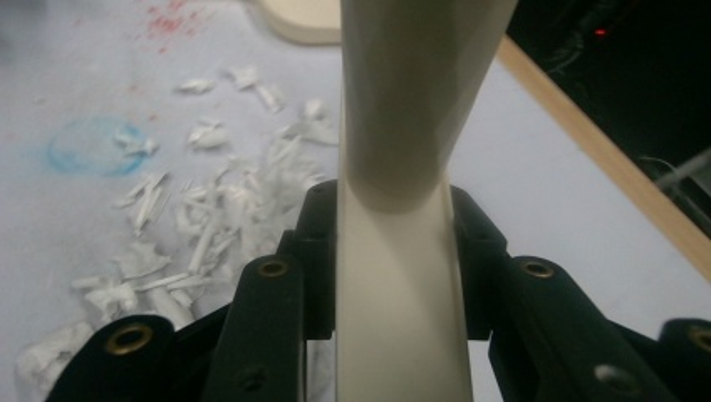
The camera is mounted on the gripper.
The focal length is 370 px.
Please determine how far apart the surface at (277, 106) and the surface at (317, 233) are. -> 206 mm or so.
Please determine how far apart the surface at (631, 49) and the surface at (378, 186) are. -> 1875 mm or so.
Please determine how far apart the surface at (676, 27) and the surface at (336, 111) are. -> 1685 mm or so.
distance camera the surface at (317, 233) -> The depth is 82 mm.
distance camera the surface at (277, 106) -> Roughly 267 mm from the viewpoint.
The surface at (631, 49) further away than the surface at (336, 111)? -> Yes.
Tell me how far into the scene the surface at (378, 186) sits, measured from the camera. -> Approximately 92 mm.
